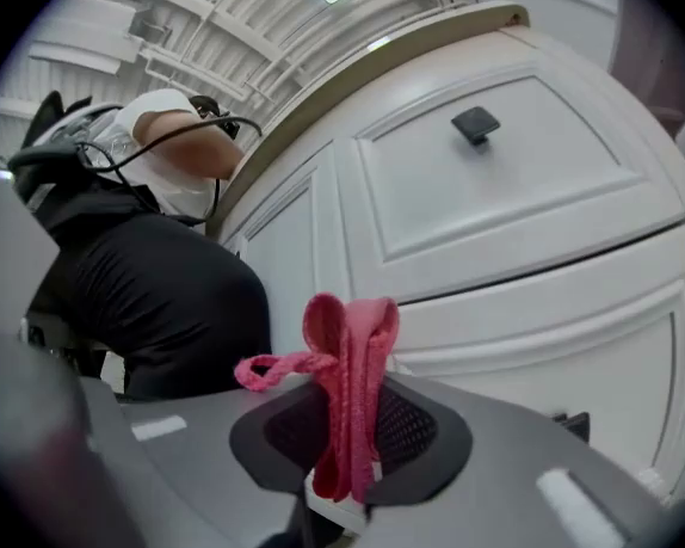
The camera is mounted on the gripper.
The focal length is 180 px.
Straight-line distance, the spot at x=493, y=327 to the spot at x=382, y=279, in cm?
approx. 8.0 cm
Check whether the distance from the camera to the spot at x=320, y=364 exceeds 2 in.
yep
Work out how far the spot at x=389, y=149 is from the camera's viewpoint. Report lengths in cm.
approx. 15.1 cm
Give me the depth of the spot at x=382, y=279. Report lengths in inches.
approx. 5.2 in
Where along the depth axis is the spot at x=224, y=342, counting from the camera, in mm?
approx. 163 mm
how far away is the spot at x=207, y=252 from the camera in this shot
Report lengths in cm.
approx. 18.7 cm
